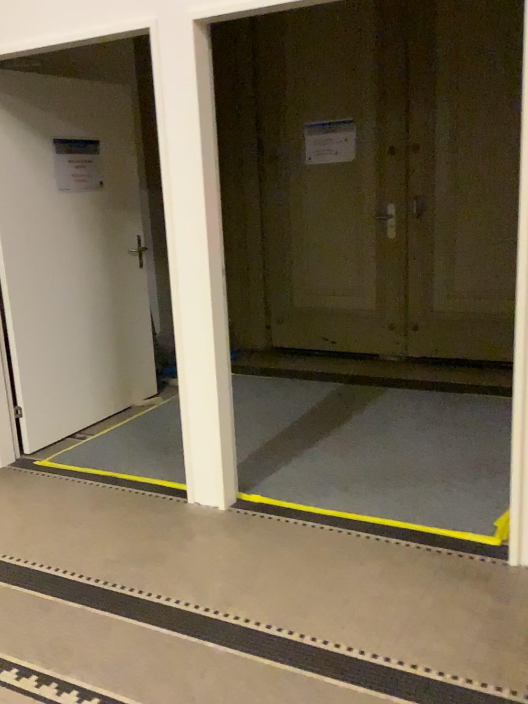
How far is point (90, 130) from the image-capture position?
4430mm

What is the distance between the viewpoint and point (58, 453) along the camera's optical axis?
410 cm

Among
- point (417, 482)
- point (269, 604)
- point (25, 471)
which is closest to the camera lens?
point (269, 604)

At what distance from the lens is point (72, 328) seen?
4.40 metres

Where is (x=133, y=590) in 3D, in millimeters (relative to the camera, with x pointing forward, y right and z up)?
(2683, -465, -849)

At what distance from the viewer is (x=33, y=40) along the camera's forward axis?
10.7 ft

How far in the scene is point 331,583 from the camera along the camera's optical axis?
2.67 meters

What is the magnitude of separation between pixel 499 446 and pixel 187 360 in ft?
5.41

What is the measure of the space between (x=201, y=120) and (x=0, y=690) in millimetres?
2129

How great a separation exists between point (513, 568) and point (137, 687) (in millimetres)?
1398

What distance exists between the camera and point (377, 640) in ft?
7.64

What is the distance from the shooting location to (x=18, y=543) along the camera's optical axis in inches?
122

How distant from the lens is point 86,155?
14.5 ft

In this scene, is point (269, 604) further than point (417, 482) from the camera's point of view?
No

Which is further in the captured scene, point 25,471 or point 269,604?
point 25,471

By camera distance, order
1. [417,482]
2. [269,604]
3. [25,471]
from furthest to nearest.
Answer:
[25,471] → [417,482] → [269,604]

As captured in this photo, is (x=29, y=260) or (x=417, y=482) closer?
(x=417, y=482)

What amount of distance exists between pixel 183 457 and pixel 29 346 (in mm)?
1295

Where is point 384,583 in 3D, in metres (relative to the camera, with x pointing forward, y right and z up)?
(2.67, 0.42, -0.81)

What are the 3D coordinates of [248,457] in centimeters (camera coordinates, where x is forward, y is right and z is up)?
(389, -8, -54)

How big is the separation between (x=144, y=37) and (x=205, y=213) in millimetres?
811

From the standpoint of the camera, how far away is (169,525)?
3.20 meters

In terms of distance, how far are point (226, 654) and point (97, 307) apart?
9.01ft
